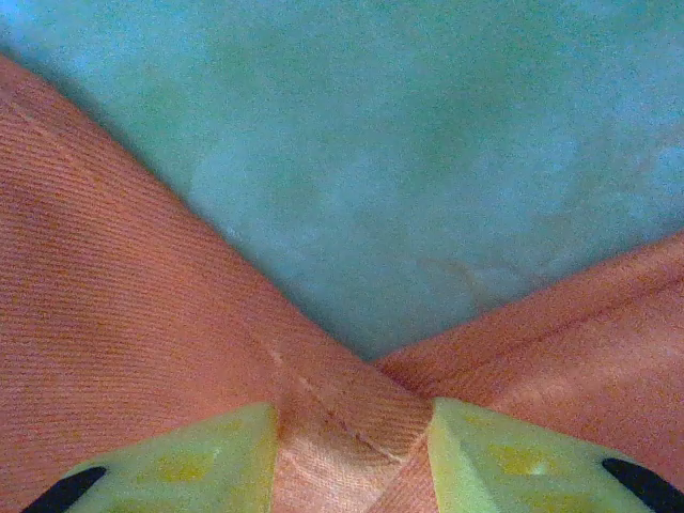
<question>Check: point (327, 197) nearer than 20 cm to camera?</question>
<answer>Yes</answer>
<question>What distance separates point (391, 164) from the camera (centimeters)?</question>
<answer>Roughly 8.5 cm</answer>
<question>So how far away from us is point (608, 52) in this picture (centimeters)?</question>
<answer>Roughly 7.3 cm</answer>
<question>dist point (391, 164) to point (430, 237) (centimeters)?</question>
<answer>Roughly 1.7 cm</answer>
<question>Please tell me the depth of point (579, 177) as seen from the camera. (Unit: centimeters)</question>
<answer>Roughly 7.9 cm</answer>
